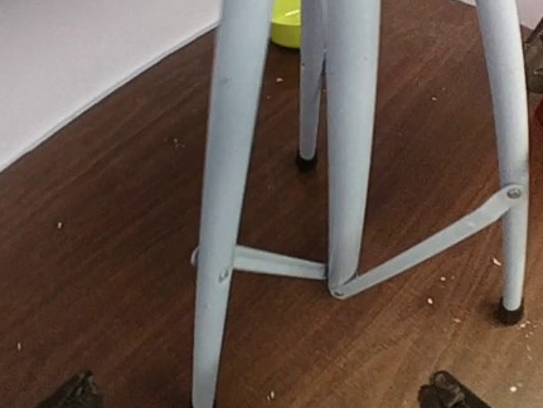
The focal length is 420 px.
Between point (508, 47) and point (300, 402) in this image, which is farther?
point (300, 402)

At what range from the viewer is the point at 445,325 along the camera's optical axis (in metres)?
0.278

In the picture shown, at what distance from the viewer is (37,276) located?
33.7 cm

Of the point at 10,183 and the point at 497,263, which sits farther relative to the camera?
the point at 10,183

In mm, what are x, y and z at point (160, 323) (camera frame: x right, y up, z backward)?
(-82, -90, -303)

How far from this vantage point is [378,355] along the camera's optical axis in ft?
0.895

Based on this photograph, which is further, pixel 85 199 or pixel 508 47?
pixel 85 199

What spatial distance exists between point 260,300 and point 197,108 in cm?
23.5

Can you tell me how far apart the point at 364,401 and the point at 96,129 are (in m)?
0.390

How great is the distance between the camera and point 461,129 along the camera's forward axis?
1.280ft

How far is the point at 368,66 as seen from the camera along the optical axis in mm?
141

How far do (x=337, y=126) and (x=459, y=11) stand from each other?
503 millimetres

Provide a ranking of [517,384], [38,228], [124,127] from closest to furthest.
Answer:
[517,384] → [38,228] → [124,127]

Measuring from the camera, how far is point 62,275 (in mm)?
336

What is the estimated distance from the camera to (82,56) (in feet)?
1.502

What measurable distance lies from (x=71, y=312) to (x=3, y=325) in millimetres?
72

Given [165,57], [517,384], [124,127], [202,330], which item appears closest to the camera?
[202,330]

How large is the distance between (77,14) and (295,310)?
402 millimetres

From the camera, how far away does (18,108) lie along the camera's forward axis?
42.8 cm

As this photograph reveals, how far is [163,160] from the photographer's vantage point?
406 millimetres

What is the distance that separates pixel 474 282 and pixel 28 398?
0.353m

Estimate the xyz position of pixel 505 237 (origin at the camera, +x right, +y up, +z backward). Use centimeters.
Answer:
(11.9, -1.8, -19.4)

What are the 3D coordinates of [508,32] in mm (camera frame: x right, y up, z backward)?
(81, 57, -120)
